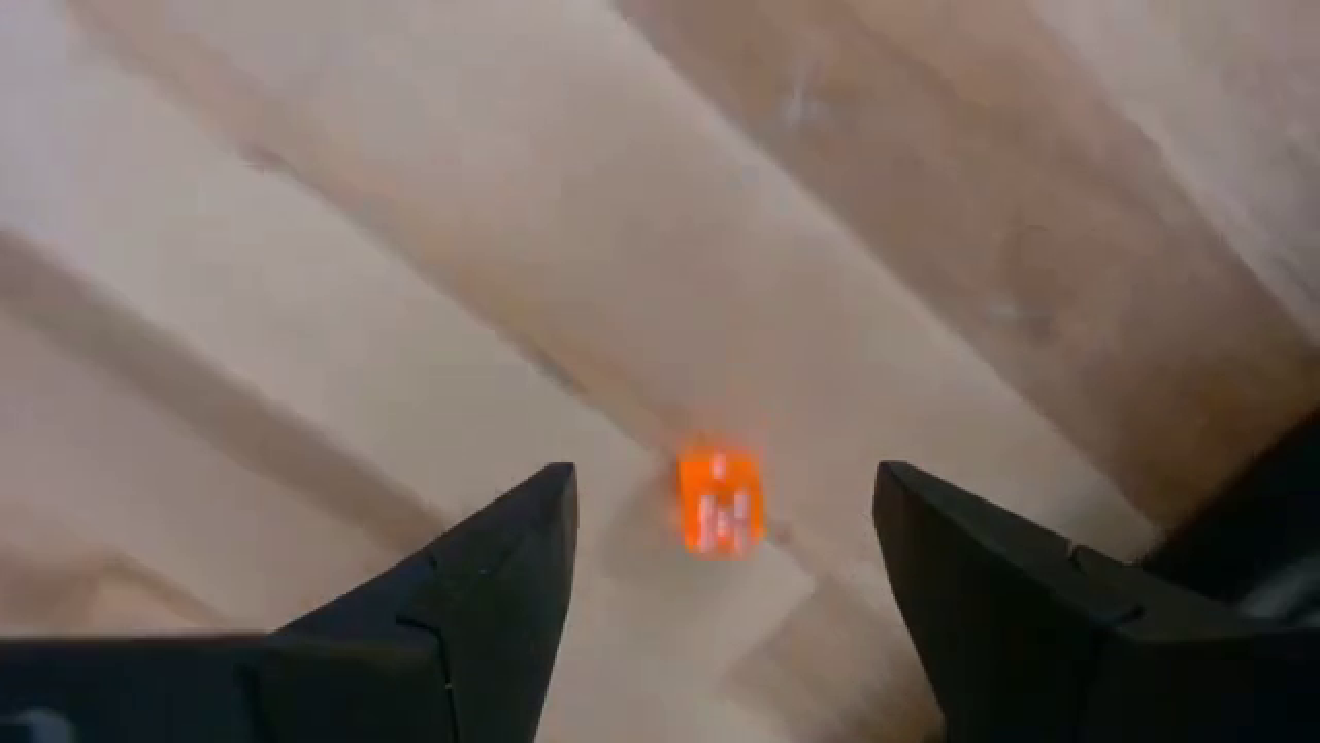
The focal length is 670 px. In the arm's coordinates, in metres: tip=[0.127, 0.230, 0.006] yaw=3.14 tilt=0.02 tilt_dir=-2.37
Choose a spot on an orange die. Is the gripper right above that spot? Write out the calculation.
Orange die: pixel (722, 506)
Spot straight below the gripper: (727, 427)
Offset right in the picture: about -0.001 m
Offset up in the picture: about -0.014 m
Picture right, in the arm's axes = (cos(yaw), sin(yaw)) = (cos(3.14), sin(3.14)) = (-1.000, 0.002)
Picture up, in the arm's axes = (-sin(yaw), cos(yaw)) = (-0.002, -1.000)
Move = offset right * picture right + offset up * picture up = -0.001 * (-1.000, 0.002) + (-0.014) * (-0.002, -1.000) = (0.001, 0.014) m
Goal = tip + move = (0.127, 0.230) + (0.001, 0.014) = (0.128, 0.244) m
Length of the move = sqrt(0.001^2 + 0.014^2) = 0.014 m
Lined up (within 0.02 m)? 0.014 < 0.02, so yes
